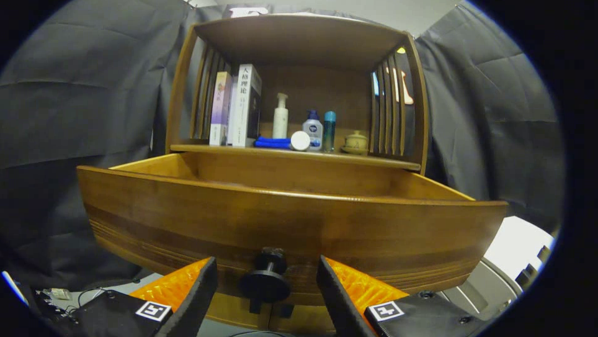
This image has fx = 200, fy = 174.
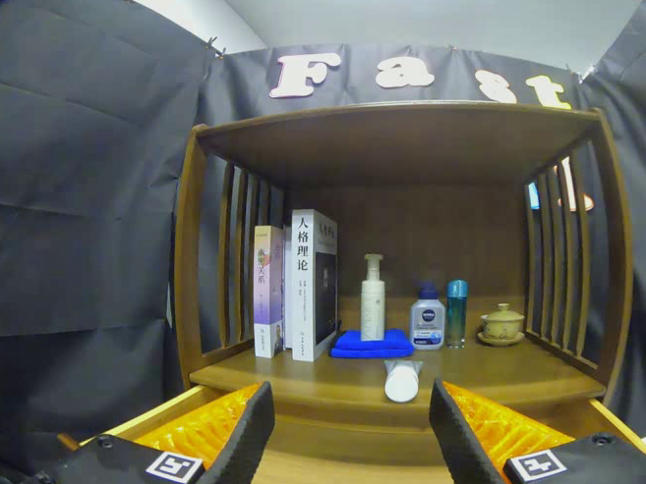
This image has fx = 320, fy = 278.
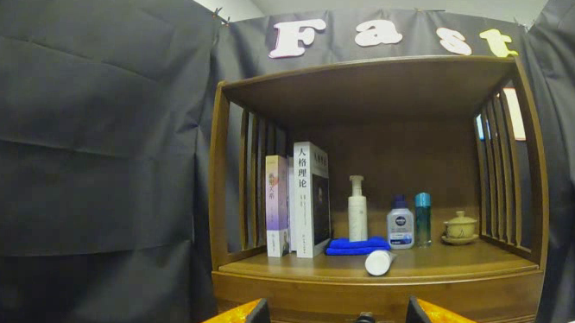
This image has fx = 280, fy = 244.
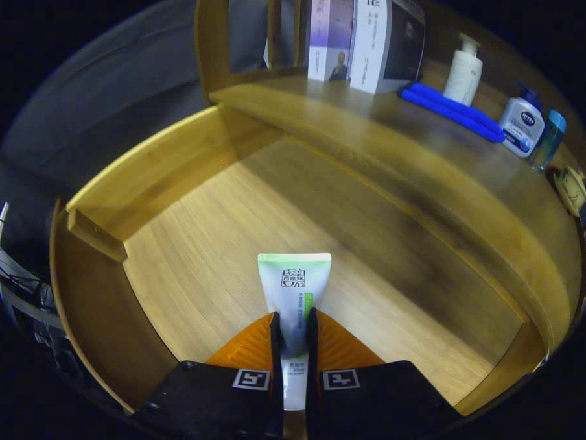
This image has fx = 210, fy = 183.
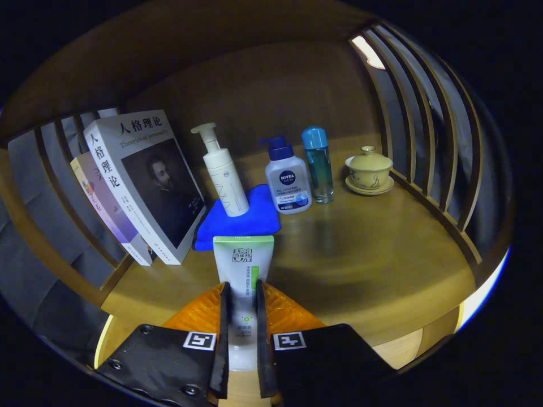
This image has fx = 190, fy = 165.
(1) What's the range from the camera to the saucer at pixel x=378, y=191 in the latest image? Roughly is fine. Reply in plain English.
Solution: Maybe 27 cm.
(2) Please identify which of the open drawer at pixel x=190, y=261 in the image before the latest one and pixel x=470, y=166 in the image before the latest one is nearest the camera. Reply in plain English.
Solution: The closer one is pixel x=470, y=166 in the image before the latest one.
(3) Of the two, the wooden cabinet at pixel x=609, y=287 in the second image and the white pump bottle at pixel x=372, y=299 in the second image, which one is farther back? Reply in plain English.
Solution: I'd go with the white pump bottle.
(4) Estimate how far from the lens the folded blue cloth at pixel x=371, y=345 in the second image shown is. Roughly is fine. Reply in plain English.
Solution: 48 cm or so.
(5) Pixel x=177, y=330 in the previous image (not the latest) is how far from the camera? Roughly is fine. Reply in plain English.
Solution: I'd estimate 15 cm.
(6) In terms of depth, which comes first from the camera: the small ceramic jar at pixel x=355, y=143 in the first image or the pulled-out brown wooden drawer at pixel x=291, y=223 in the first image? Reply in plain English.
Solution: The pulled-out brown wooden drawer is closer to the camera.
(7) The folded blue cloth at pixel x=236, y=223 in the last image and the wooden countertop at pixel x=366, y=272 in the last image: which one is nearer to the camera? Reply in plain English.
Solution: The wooden countertop, it seems.
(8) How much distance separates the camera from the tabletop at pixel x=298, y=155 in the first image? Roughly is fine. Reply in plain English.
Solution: The camera is 37 cm from the tabletop at pixel x=298, y=155 in the first image.
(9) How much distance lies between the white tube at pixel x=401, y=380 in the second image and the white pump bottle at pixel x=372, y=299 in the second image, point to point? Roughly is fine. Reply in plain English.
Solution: Looks like 25 cm.
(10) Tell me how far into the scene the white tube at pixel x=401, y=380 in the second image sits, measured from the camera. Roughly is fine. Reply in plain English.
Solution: Close to 31 cm.
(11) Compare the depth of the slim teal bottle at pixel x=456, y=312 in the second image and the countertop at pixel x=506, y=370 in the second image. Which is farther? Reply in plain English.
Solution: Probably the slim teal bottle.
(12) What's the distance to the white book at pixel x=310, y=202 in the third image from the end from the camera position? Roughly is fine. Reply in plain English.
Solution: Around 56 cm.
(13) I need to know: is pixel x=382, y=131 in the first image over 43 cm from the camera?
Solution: Yes
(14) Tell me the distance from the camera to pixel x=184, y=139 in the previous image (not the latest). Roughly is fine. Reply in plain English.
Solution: Depth: 19 cm.
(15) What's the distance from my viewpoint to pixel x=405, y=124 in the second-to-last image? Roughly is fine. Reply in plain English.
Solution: Roughly 14 cm from the viewpoint.
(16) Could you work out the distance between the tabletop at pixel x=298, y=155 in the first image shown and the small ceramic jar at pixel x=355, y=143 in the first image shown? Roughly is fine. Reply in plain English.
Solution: I get 31 cm.
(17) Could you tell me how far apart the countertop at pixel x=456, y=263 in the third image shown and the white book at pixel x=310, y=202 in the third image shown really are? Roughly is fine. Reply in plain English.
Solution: Looks like 31 cm.
